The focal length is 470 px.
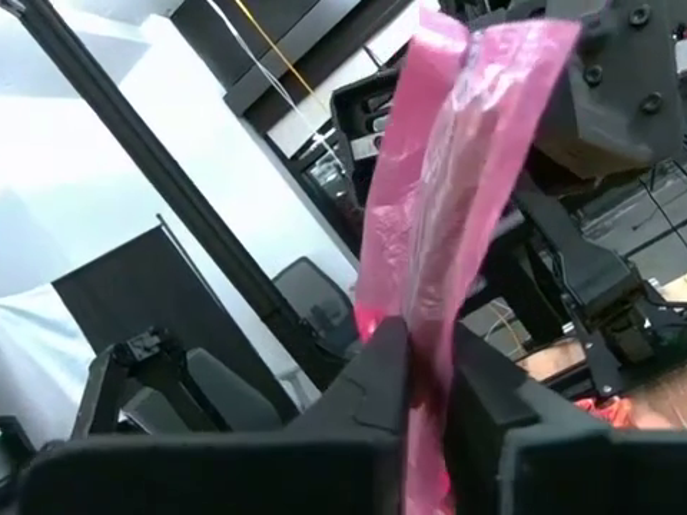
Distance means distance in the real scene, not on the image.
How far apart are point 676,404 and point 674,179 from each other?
3.447 meters

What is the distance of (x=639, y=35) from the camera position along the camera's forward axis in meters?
0.129

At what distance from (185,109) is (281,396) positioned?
2.301 metres

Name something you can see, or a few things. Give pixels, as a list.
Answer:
- wrapper [452, 170]

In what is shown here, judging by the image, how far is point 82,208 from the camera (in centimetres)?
270.2

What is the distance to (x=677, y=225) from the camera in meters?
2.598

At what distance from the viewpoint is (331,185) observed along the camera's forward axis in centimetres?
359.3

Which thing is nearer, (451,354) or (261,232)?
(451,354)

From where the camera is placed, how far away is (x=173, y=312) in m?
2.344

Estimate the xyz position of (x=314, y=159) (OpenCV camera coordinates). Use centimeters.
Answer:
(-21.5, -74.6, 356.8)

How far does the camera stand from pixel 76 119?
2786 mm

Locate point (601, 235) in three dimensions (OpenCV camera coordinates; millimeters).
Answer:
(1878, -161, 3218)

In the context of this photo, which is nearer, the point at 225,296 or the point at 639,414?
the point at 639,414

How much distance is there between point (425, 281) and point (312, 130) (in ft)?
11.702

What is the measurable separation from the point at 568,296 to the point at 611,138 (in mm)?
441

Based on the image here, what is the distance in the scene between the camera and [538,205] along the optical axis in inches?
20.70

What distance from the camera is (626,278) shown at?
1.606 ft

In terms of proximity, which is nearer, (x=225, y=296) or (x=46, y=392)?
(x=46, y=392)
